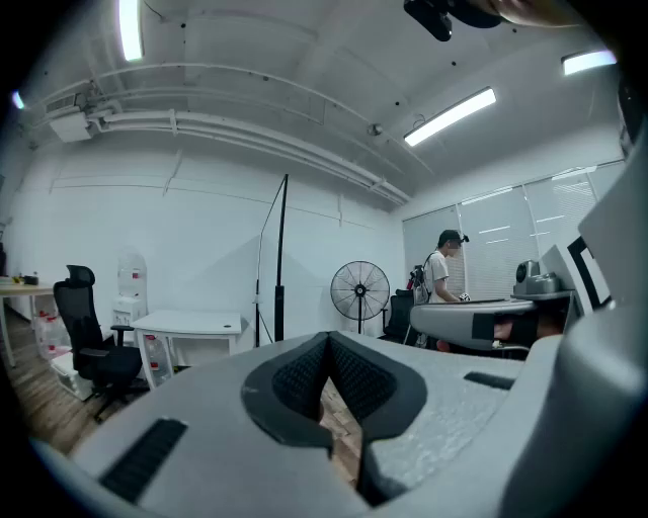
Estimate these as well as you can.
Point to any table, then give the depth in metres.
(x=192, y=325), 0.96 m
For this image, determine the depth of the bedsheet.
I don't see the bedsheet anywhere in the frame.
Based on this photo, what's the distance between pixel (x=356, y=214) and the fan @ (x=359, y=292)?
1.45 m
